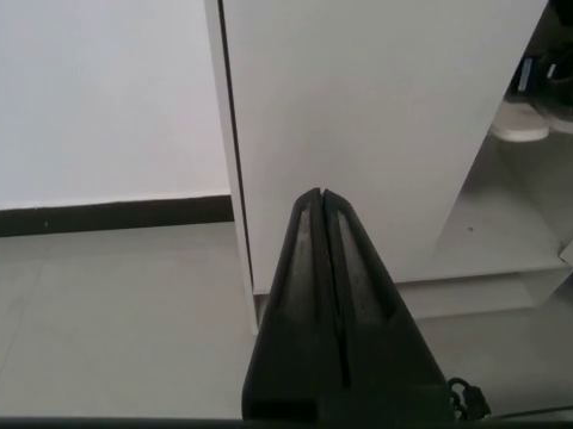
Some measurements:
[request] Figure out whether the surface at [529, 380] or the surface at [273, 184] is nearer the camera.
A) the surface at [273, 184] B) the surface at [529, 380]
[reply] A) the surface at [273, 184]
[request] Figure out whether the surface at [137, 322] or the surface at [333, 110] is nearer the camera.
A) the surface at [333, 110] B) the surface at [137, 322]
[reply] A) the surface at [333, 110]
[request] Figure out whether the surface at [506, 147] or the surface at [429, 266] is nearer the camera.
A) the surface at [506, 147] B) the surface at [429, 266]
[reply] B) the surface at [429, 266]
